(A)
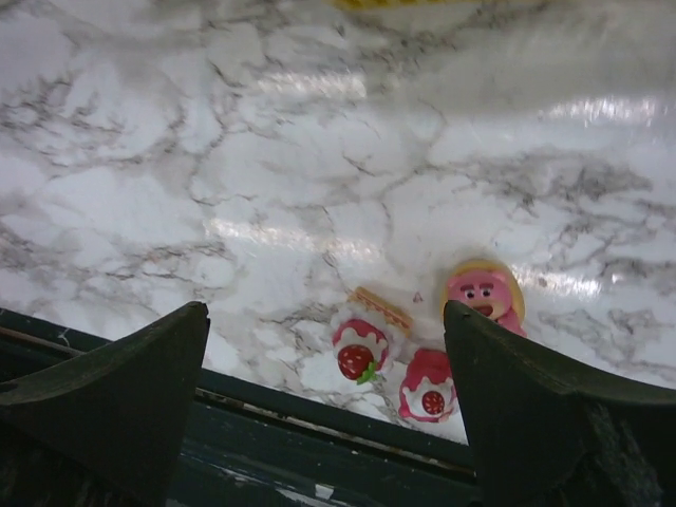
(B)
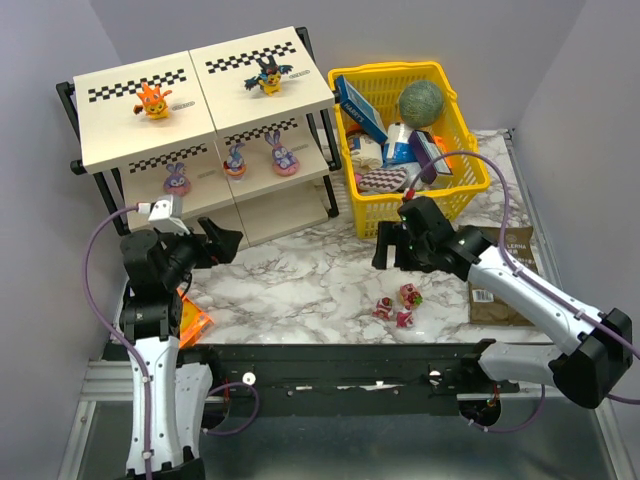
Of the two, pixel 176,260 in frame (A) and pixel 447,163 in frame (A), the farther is pixel 176,260 in frame (A).
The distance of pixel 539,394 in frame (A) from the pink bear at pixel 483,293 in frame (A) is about 17.6 centimeters.
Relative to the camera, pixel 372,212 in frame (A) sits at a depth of 28.6 centimeters.
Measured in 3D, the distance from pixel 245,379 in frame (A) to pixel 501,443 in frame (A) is 29.2 centimeters.
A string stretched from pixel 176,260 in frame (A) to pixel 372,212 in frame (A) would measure 16.9 centimeters.
